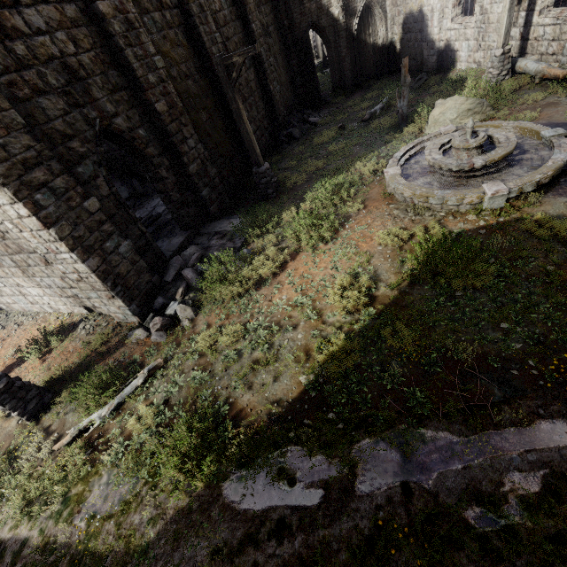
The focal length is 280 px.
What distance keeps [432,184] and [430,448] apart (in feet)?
21.1

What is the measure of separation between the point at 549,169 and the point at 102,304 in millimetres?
11796

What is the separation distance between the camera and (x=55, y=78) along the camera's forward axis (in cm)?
662

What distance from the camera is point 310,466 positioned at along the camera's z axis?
4262mm

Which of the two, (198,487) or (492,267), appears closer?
(198,487)

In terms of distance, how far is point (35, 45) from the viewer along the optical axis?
20.6ft

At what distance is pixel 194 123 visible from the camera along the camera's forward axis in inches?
424

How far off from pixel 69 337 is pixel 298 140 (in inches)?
577

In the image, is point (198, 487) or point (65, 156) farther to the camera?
point (65, 156)

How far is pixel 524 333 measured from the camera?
14.9 feet

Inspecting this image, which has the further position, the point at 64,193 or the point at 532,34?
the point at 532,34

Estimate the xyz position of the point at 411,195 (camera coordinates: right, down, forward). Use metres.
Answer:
(3.37, -2.32, 7.45)

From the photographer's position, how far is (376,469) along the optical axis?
13.0 ft

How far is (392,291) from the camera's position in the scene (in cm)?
604

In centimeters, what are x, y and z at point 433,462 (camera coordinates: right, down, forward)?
(201, 239, 380)

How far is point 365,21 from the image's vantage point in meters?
19.4

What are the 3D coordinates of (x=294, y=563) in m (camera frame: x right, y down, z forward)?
(0.14, 3.56, 3.60)

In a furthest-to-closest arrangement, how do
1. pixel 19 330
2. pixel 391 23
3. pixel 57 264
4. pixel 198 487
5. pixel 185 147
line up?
pixel 391 23 → pixel 19 330 → pixel 185 147 → pixel 57 264 → pixel 198 487

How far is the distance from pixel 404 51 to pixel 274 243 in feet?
66.2

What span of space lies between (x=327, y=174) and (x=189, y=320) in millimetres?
7494

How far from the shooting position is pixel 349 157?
11.8 metres

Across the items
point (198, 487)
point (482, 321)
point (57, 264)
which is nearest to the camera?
point (198, 487)

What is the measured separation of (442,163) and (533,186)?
6.70ft
